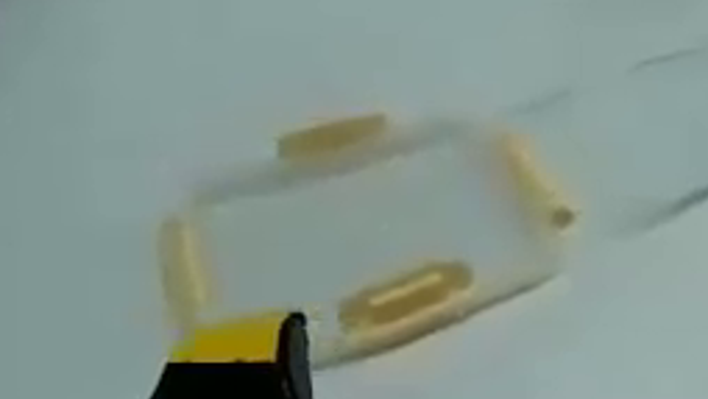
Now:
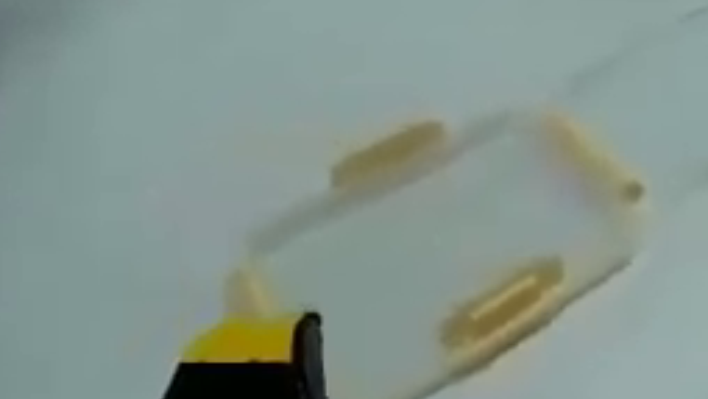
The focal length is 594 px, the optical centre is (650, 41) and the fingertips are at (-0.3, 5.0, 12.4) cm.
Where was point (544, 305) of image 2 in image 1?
[452, 305]
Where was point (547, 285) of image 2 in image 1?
[455, 288]
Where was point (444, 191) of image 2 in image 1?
[382, 184]
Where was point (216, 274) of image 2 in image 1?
[154, 216]
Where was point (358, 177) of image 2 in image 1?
[301, 153]
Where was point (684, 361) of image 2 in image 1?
[580, 387]
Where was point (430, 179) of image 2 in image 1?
[370, 171]
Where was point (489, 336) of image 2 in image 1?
[389, 324]
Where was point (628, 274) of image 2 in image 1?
[542, 294]
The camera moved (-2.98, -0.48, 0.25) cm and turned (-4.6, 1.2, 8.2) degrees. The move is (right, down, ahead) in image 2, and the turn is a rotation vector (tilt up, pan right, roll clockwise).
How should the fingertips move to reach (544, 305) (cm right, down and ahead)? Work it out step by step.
Match in image 1: (452, 305)
Lens distortion: too large to triangulate
Depth by eye ≈ 23.1 cm
Right of the camera ≈ -4.5 cm
Down from the camera ≈ 11.2 cm
Offset = (right, down, depth) - fingertips = (-4.5, 11.2, 23.1) - (-0.3, 5.0, 12.4) = (-4.2, 6.2, 10.7) cm
Would closing now pinch that exact spot? no
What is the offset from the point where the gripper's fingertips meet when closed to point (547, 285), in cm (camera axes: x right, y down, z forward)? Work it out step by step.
Match in image 1: (455, 288)
Lens distortion: too large to triangulate
Depth by eye ≈ 22.7 cm
Right of the camera ≈ -4.2 cm
Down from the camera ≈ 10.0 cm
Offset = (right, down, depth) - fingertips = (-4.2, 10.0, 22.7) - (-0.3, 5.0, 12.4) = (-3.9, 5.0, 10.3) cm
Would closing now pinch that exact spot? no
